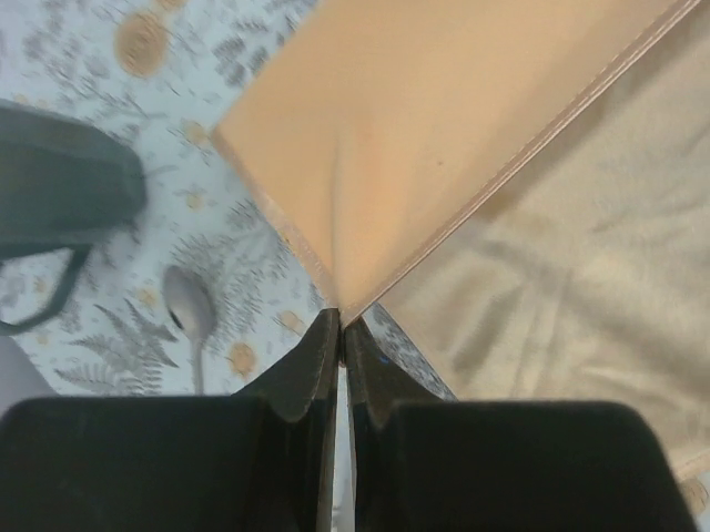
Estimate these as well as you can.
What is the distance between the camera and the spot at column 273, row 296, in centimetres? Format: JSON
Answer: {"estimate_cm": 27.2}
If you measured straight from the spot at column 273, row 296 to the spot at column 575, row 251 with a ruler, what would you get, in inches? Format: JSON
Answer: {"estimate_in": 6.8}
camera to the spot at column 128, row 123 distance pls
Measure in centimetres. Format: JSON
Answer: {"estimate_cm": 28.2}
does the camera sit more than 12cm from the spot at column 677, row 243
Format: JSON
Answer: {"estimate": true}
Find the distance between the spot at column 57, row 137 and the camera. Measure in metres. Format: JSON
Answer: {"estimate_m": 0.223}
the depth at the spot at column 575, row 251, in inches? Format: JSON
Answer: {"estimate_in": 8.7}
